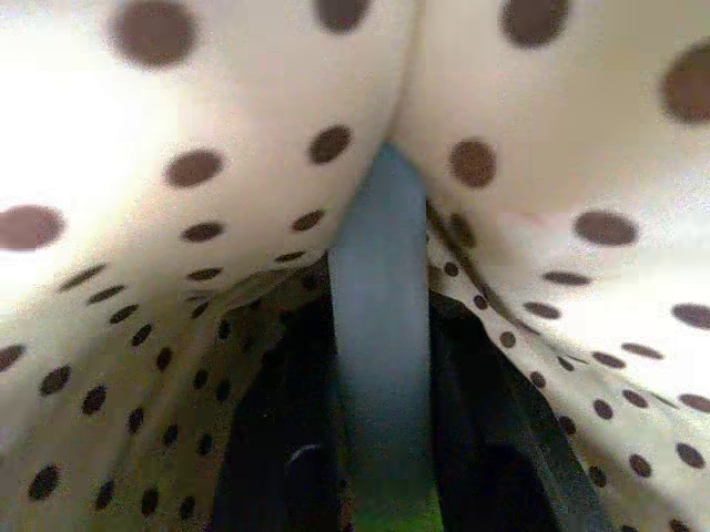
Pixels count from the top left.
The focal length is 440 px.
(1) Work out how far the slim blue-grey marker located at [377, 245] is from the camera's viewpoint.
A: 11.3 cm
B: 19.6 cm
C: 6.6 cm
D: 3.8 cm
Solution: C
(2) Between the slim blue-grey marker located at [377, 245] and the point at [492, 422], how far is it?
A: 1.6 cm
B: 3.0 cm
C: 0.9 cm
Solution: B
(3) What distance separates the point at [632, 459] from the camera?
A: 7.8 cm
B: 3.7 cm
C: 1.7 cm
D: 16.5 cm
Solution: A
